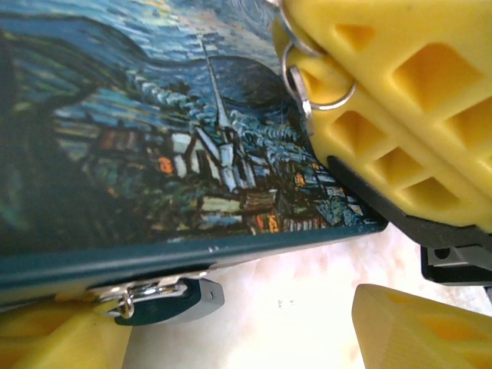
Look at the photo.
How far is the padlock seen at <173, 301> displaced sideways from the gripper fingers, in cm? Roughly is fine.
Estimate: 2 centimetres to the left.
